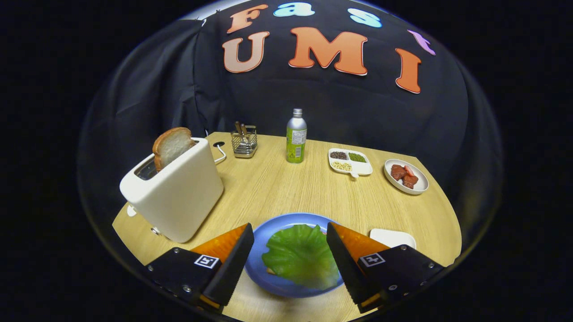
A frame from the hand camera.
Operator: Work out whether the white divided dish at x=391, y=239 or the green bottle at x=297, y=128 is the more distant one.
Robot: green bottle
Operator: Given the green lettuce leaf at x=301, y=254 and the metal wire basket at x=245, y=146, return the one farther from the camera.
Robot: metal wire basket
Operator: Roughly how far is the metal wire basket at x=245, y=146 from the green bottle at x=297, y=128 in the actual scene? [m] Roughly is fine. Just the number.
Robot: 0.21
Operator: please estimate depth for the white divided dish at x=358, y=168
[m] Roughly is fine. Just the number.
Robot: 0.47
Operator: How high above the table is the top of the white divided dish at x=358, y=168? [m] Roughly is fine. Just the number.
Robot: 0.02
